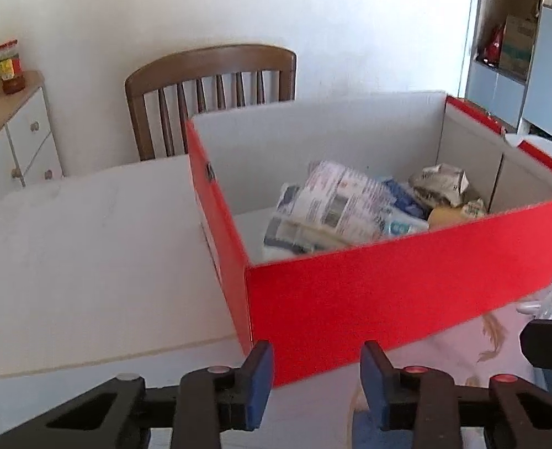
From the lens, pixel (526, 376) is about 9.5 in away.
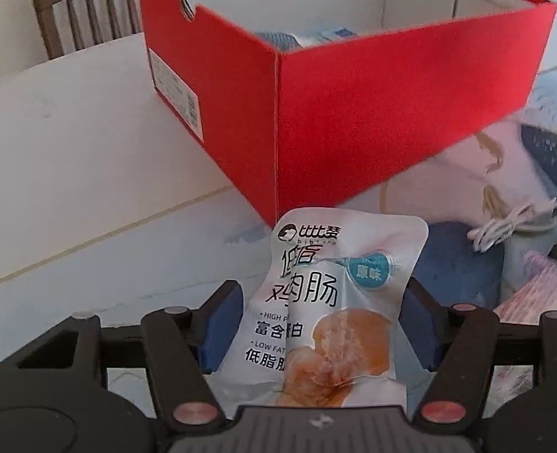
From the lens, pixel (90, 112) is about 13.2 in away.
